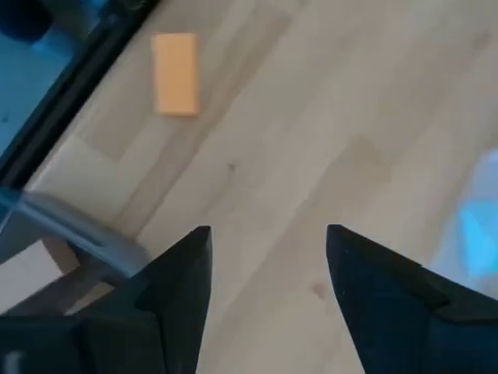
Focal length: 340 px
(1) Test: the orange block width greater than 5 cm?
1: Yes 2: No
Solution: 2
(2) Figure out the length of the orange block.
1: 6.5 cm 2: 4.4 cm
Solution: 1
